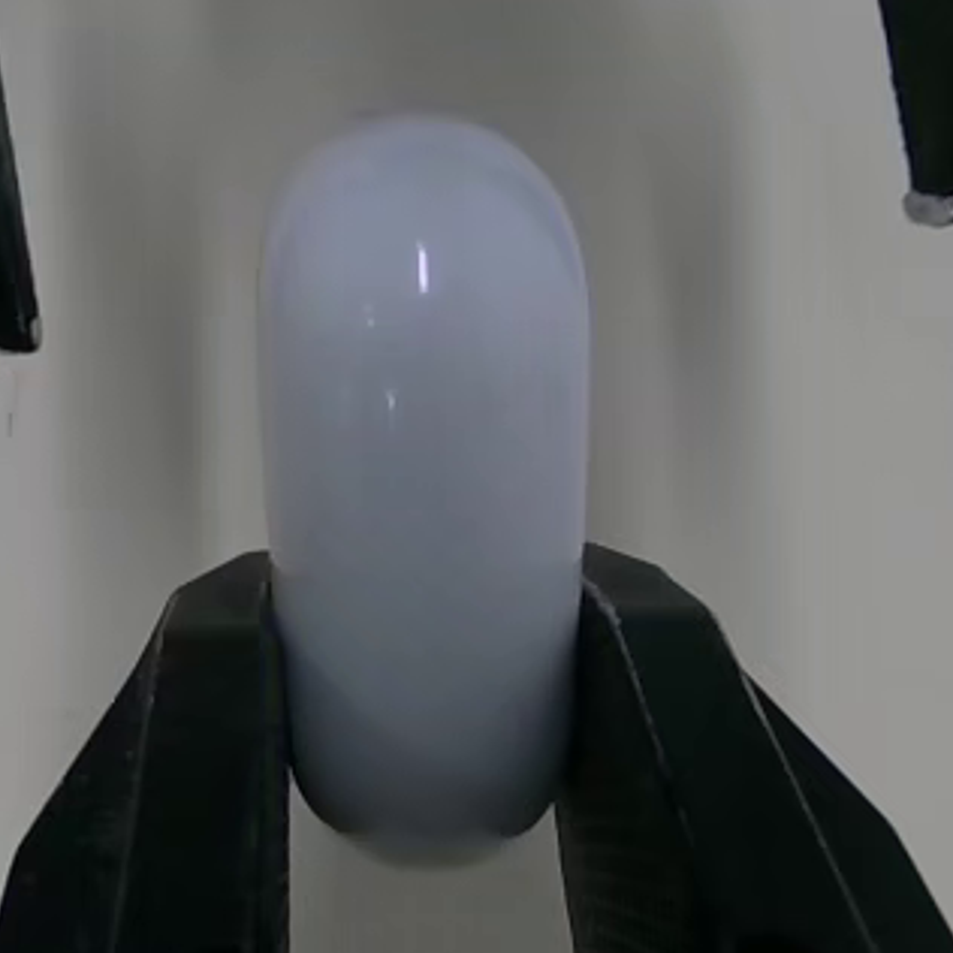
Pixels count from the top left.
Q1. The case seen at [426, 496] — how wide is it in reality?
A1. Roughly 0.8in.

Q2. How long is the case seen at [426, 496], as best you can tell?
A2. Somewhere around 1.9in.

